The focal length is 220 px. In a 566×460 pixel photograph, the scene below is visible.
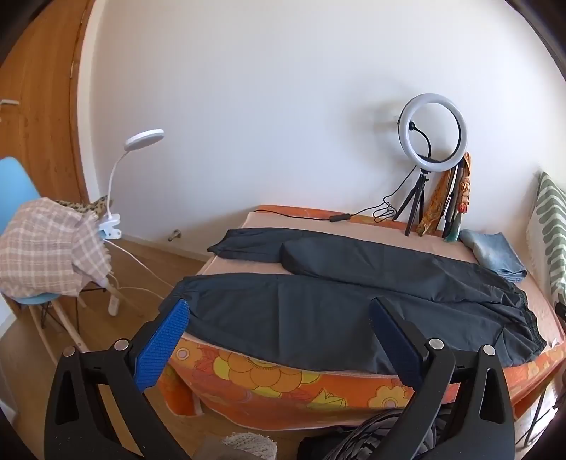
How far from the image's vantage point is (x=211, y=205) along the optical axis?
91.6 centimetres

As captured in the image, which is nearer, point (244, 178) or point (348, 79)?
point (348, 79)

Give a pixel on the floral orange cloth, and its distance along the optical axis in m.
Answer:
(268,385), 0.259 m

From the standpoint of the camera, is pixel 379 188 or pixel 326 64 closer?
pixel 326 64

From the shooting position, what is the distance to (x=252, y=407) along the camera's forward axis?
28.0cm

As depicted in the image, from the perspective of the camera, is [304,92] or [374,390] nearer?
[374,390]

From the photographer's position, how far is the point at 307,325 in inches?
13.66

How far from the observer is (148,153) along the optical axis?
871 millimetres

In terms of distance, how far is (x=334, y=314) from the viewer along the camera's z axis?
1.197 feet

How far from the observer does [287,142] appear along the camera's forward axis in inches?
27.76

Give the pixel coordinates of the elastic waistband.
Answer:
(527, 318)

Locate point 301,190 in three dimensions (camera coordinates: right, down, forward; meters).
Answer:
(0.079, -0.157, 0.778)

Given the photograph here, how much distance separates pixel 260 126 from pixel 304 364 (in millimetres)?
717

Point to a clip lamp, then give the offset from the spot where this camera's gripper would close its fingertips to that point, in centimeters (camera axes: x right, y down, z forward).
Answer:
(110, 226), offset (-52.5, -5.7, 39.3)

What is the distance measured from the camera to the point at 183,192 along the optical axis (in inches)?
36.37

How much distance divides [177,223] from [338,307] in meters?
0.92

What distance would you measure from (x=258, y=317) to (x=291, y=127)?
0.60m

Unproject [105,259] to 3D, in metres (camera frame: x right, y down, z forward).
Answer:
(-0.478, 0.070, 0.451)

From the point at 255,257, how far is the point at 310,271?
0.455 feet

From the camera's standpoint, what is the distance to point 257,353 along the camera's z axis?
299mm
